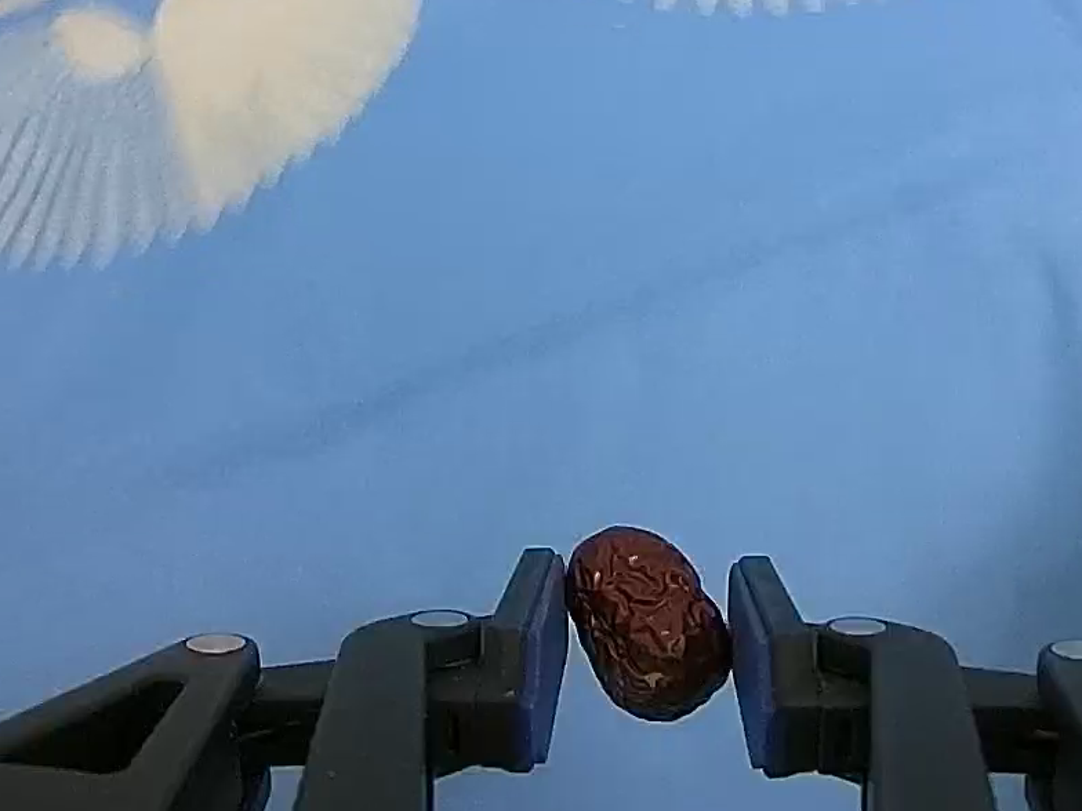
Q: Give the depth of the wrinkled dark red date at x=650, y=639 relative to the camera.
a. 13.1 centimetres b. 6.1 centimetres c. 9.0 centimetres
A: a
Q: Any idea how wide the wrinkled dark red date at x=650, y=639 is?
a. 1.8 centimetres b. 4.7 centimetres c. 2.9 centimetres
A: a
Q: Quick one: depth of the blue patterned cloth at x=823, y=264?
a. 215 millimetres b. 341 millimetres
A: b
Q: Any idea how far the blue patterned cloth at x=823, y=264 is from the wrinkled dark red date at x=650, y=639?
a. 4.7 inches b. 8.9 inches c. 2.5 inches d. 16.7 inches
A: b
